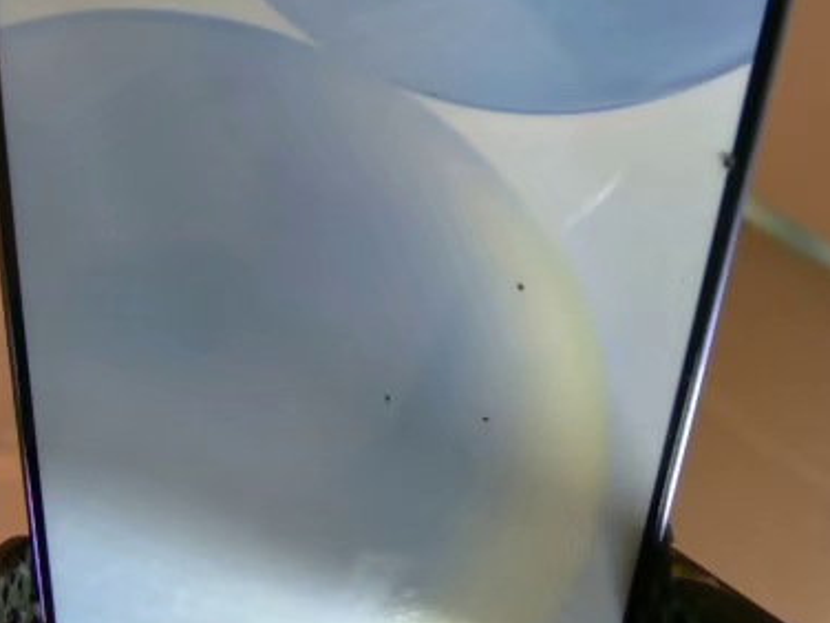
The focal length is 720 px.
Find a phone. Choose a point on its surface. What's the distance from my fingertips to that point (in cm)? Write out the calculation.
Where the fingertips would meet: pixel (343, 575), depth ≈ 9.5 cm
Phone: pixel (371, 140), depth ≈ 7.2 cm
Ahead = object depth − fingertip depth = 7.2 − 9.5 = -2.3 cm
Right of the fingertips ≈ 0.3 cm
Down from the fingertips ≈ -5.2 cm
Total distance = √(ahead² + right² + down²) = √((-2.3)² + 0.3² + (-5.2)²) = 5.7 cm
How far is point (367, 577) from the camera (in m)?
0.087
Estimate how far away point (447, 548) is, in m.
0.086
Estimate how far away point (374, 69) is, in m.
0.070
